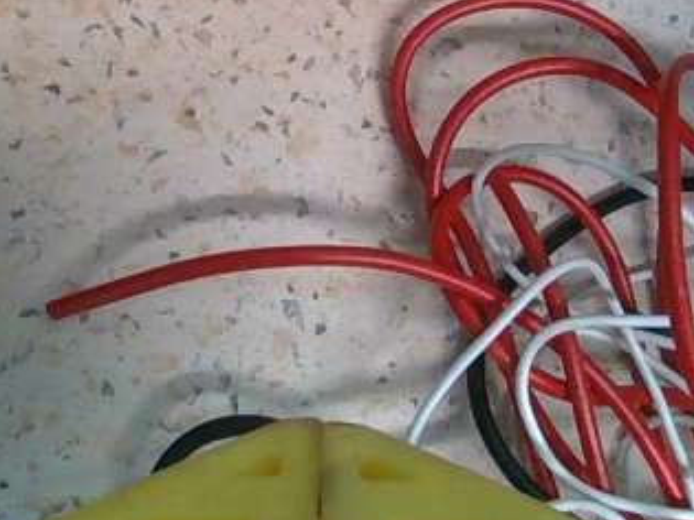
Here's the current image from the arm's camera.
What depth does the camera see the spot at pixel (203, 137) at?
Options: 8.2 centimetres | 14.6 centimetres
14.6 centimetres
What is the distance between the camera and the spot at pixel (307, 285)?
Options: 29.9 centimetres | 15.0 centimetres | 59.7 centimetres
15.0 centimetres
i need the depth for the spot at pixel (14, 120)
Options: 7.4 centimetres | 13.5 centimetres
13.5 centimetres
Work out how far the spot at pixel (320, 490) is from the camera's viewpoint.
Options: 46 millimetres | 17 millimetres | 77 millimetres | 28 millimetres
77 millimetres
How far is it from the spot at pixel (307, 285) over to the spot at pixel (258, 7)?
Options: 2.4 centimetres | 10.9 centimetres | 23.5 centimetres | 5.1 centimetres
5.1 centimetres
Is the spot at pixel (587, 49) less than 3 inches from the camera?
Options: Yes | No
No
